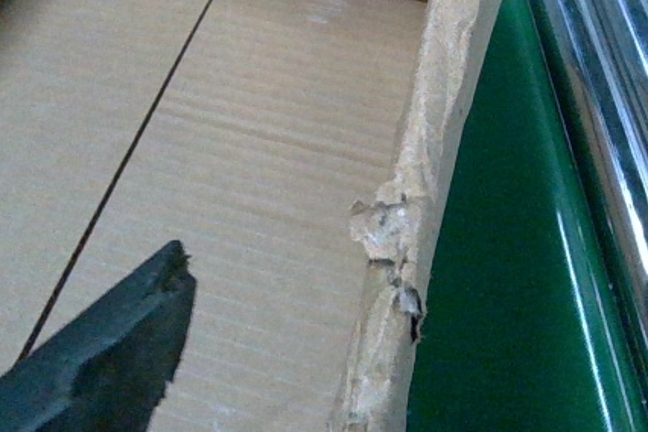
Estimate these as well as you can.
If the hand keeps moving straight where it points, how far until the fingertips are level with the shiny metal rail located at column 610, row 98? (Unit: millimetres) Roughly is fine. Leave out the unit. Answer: 217
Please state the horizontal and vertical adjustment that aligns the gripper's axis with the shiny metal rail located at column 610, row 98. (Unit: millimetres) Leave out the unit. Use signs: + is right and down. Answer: (+122, +81)
